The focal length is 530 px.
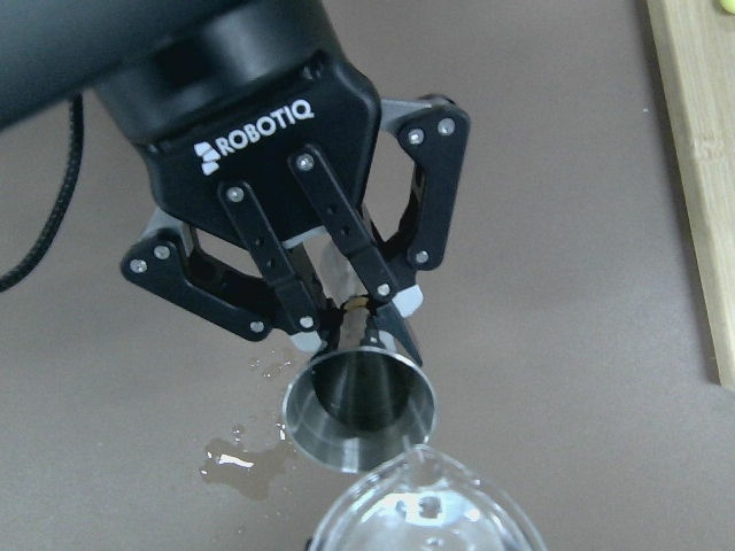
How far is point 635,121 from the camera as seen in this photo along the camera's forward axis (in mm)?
318

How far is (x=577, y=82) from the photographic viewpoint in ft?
1.047

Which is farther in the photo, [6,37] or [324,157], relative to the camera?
[324,157]

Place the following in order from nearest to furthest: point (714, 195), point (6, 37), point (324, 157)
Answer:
point (6, 37) < point (324, 157) < point (714, 195)

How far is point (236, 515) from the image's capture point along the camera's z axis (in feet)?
1.134

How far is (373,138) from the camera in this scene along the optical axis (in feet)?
0.472

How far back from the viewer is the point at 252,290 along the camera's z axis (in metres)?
0.176

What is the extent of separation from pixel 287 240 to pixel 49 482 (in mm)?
311

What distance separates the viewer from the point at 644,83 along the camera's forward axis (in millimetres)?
316

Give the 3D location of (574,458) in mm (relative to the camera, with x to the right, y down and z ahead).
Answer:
(128, 115, 330)

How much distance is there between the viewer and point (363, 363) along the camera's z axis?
0.524 ft

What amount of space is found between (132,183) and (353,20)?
173mm

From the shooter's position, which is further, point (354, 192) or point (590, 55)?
point (590, 55)

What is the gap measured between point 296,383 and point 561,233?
23.1cm

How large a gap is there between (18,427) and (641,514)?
406 millimetres

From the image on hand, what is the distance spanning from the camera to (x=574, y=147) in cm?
32.1

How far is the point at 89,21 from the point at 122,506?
1.141ft

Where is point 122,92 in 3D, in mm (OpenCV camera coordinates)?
(-60, -44, 129)

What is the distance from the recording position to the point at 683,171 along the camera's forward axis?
0.306 metres

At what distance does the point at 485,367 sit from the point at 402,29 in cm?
21.5

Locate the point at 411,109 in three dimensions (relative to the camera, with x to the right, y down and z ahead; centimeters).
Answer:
(1.1, -4.4, 14.2)

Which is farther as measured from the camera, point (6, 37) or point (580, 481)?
point (580, 481)

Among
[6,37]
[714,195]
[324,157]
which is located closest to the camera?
[6,37]
